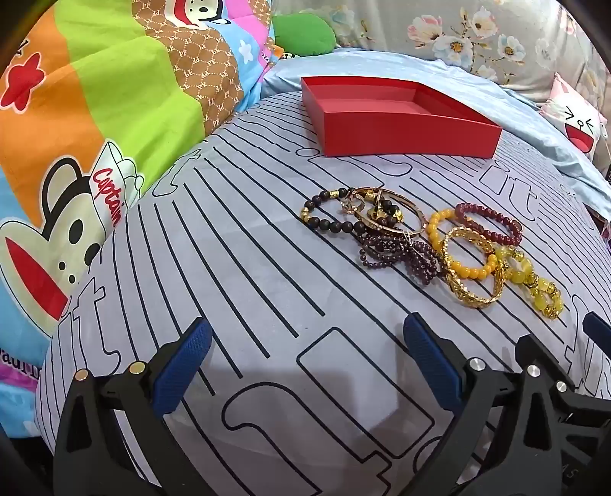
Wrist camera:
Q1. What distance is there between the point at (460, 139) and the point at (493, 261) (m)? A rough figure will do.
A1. 0.16 meters

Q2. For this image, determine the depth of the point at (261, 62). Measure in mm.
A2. 434 millimeters

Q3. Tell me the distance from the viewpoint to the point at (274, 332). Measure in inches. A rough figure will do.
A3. 5 inches

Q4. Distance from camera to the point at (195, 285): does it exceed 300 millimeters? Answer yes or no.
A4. no

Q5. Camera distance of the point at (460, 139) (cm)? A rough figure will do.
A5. 21 centimeters

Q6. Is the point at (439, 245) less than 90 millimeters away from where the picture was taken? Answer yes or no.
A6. no

